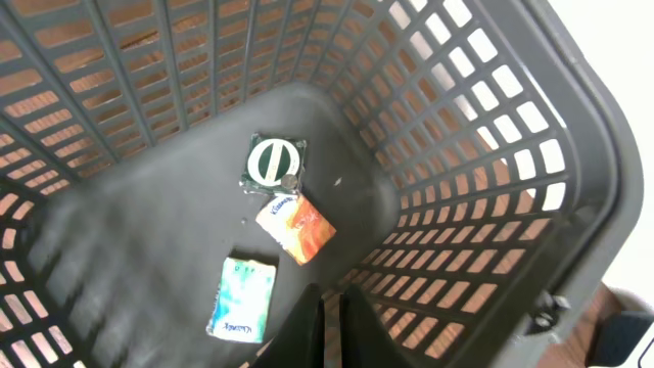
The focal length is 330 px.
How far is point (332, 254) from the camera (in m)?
0.38
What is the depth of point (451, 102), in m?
0.31
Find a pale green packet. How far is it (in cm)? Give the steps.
Position in the image: (237, 322)
Endpoints: (233, 340), (249, 261)
Size in pixels = √((249 − 233)² + (340 − 261)²) = 81 px
Physical size ≈ 7.3 cm
Depth = focal length × physical size ÷ size in pixels = 330 × 7.3 ÷ 81 = 29.7 cm
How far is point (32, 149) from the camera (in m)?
0.24
